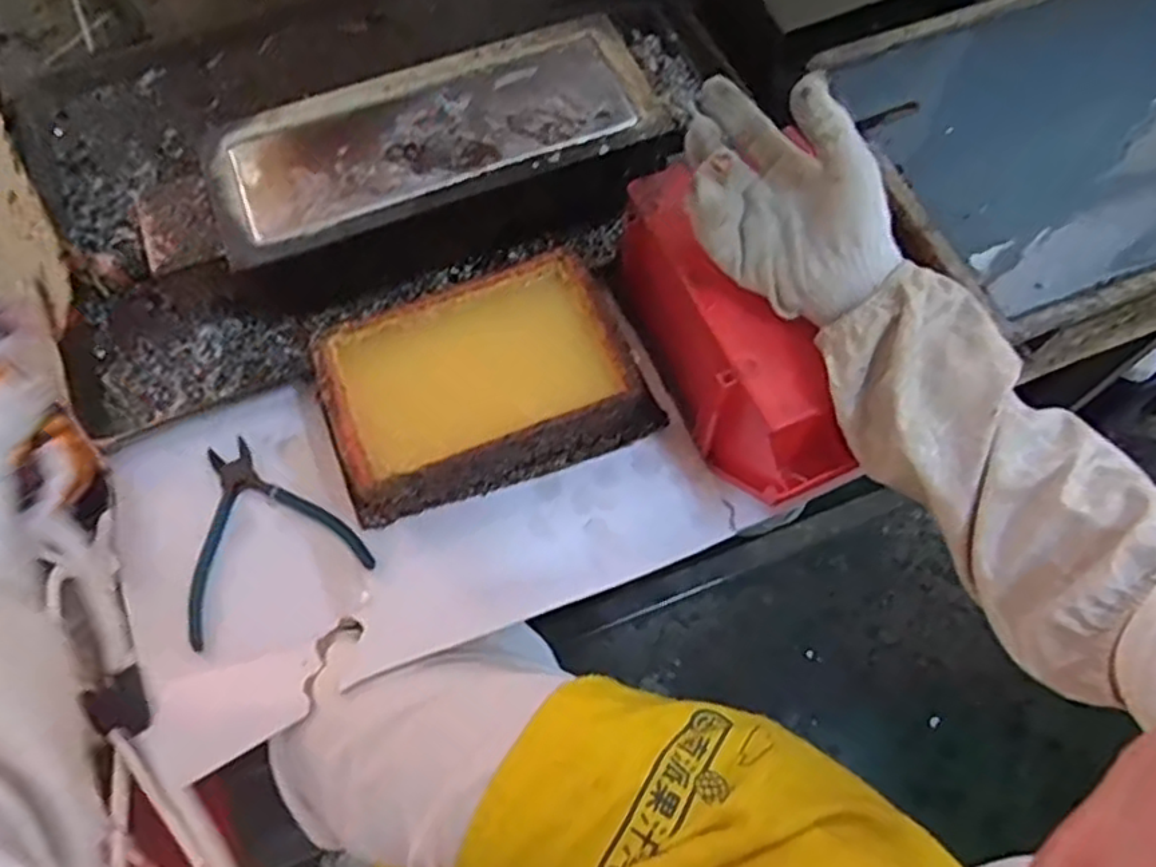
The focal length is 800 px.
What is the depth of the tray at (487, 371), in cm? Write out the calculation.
Edge pixels: (332, 440), (623, 340)
True span ≈ 22.0 cm
Apparent span = √((623 − 332)² + (440 − 340)²) = 308 px
Distance = focal length × true span ÷ apparent span = 800 × 22.0 ÷ 308 = 57.1 cm
